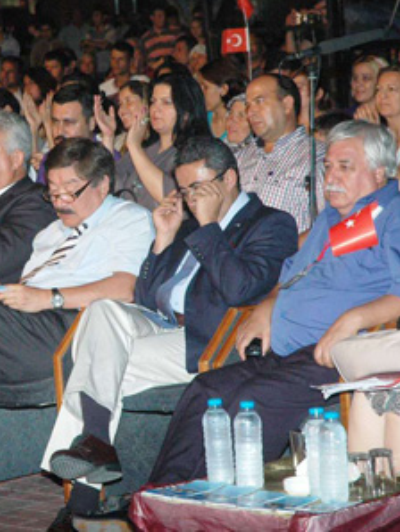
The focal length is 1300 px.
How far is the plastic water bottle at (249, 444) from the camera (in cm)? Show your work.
Opposite edges: (247, 400), (250, 488)
Actual span ≈ 27.9 cm
Span in pixels = sqrt((250 - 247)^2 + (488 - 400)^2) = 88 px
Distance from the camera = focal length * actual span / span in pixels = 1300 * 27.9 / 88 = 412.2 cm
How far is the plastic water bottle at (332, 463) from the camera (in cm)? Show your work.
Opposite edges: (334, 411), (332, 505)
Actual span ≈ 28.4 cm
Span in pixels = sqrt((334 - 332)^2 + (505 - 411)^2) = 94 px
Distance from the camera = focal length * actual span / span in pixels = 1300 * 28.4 / 94 = 392.8 cm
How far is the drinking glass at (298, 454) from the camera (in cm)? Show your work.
Opposite edges: (295, 430), (299, 472)
Actual span ≈ 13.6 cm
Span in pixels = sqrt((299 - 295)^2 + (472 - 430)^2) = 42 px
Distance from the camera = focal length * actual span / span in pixels = 1300 * 13.6 / 42 = 421.0 cm
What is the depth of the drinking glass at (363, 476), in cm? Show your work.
Opposite edges: (360, 452), (363, 499)
Actual span ≈ 14.5 cm
Span in pixels = sqrt((363 - 360)^2 + (499 - 452)^2) = 47 px
Distance from the camera = focal length * actual span / span in pixels = 1300 * 14.5 / 47 = 401.1 cm
